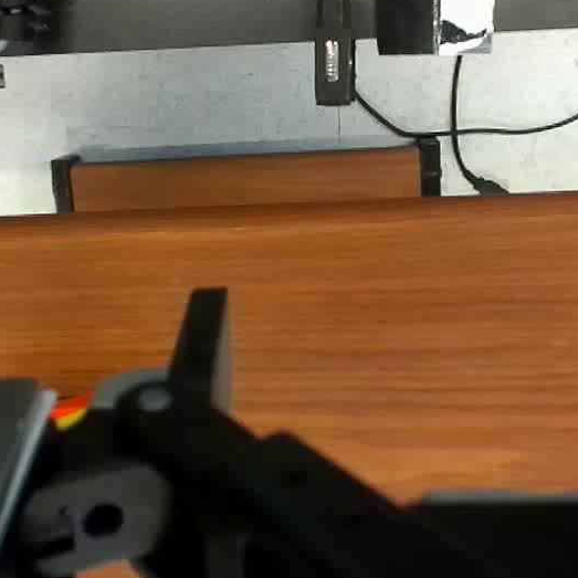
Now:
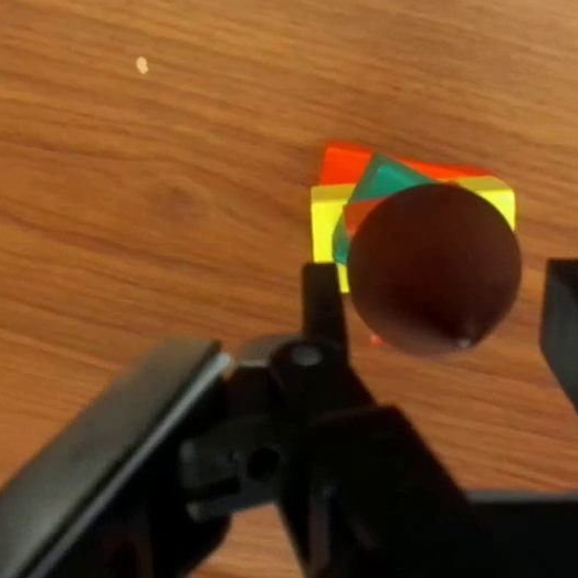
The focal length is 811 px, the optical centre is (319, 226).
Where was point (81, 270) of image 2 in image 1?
out of view
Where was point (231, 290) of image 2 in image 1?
out of view
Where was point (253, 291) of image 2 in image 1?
hidden
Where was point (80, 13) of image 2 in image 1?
out of view
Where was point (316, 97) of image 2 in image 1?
out of view
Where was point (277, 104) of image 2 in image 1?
out of view
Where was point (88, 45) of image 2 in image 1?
out of view
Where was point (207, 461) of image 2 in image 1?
on the gripper
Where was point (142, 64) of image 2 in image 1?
out of view
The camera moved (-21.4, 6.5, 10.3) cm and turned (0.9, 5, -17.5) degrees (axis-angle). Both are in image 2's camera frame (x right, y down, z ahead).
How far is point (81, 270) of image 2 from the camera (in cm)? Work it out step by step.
Match in image 1: out of view, so can't triangulate
Estimated depth ≈ 30.4 cm
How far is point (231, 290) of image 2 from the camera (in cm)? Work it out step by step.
Match in image 1: out of view, so can't triangulate
Estimated depth ≈ 30.4 cm
